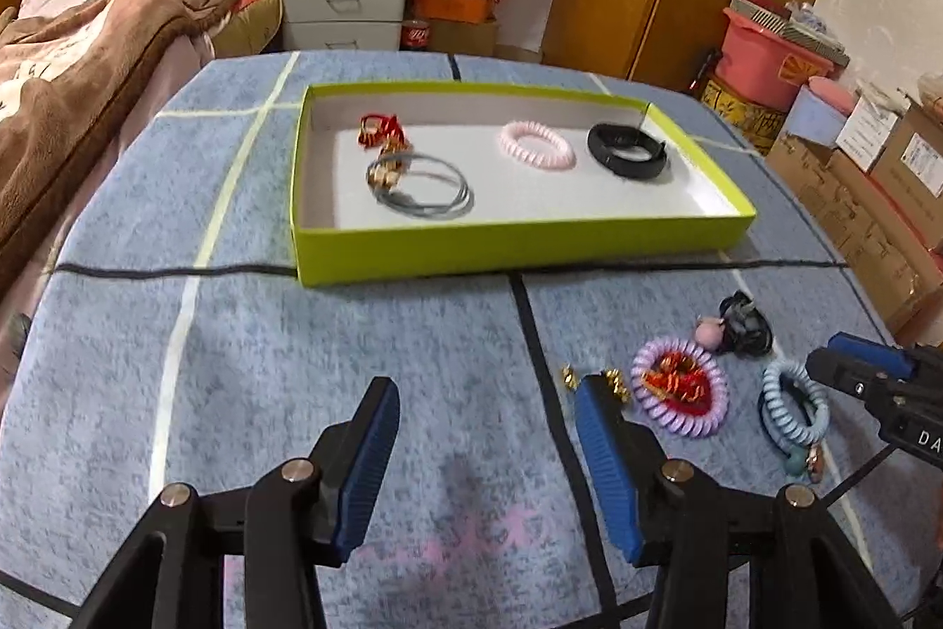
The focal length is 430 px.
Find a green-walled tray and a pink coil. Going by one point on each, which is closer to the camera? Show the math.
Green-walled tray: at (520, 241), depth ≈ 19.8 cm
Pink coil: at (534, 145), depth ≈ 30.0 cm
Depths: 19.8 < 30.0
Closer: green-walled tray
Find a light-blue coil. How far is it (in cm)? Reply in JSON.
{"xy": [792, 414], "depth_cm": 18.5}
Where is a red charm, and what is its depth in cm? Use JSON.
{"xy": [382, 127], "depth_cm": 26.6}
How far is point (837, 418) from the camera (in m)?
0.18
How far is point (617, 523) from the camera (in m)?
0.07
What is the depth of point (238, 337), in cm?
15.9
